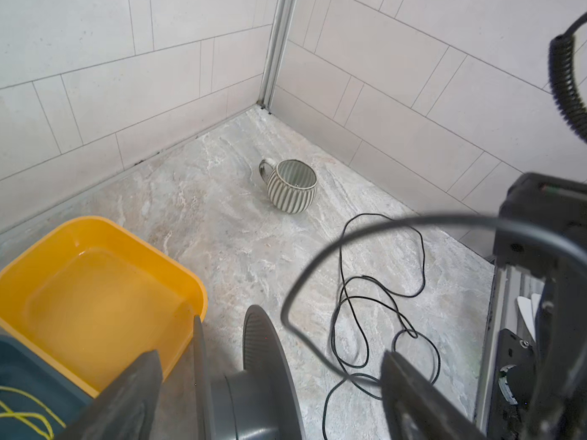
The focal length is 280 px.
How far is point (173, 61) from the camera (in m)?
0.557
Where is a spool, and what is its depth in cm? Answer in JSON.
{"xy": [249, 402], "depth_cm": 26.0}
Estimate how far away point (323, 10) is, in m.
0.672
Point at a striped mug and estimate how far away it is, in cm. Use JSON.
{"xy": [291, 185], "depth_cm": 53.9}
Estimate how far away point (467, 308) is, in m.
0.550
